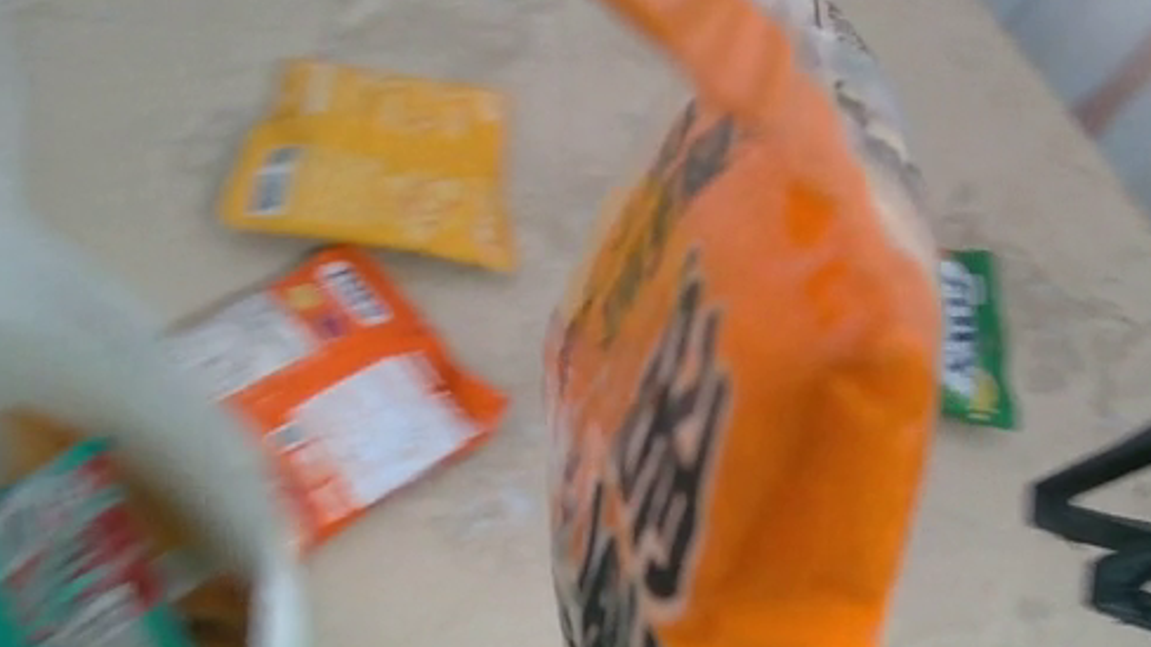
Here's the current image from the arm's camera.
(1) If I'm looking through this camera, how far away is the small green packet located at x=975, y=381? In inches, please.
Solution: 22.6 inches
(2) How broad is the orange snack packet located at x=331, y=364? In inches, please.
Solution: 4.1 inches
